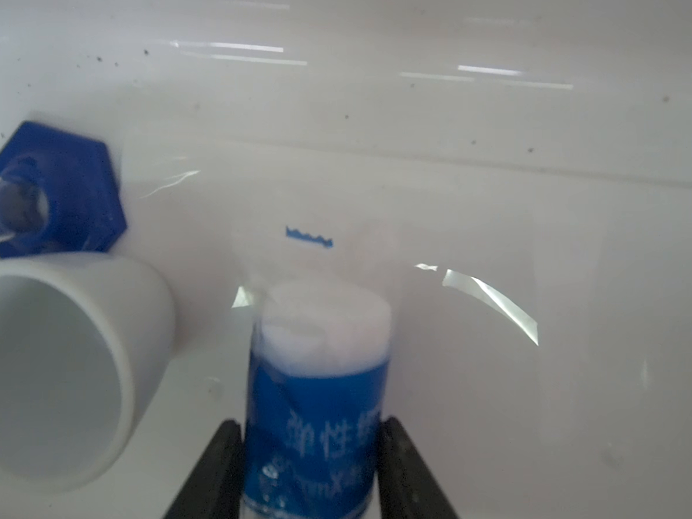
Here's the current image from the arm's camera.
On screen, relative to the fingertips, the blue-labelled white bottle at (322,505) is lower.
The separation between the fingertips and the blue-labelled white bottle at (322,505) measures 17 mm.
